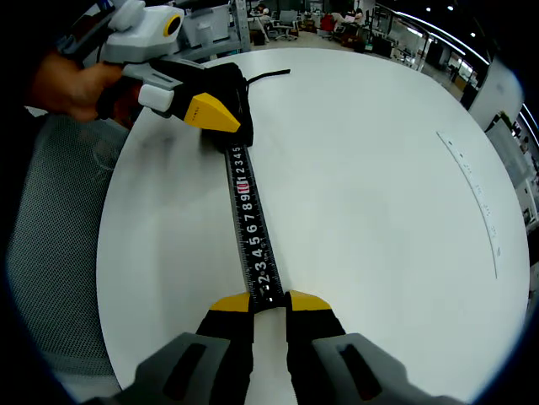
[request] What's the minimum gripper opening that fits around the blade? Tell me briefly.
[reply] Best guess: 22 mm.
[request] Tell me the distance from the viewpoint to the blade. Tell me briefly.
[reply] 133 mm from the camera.
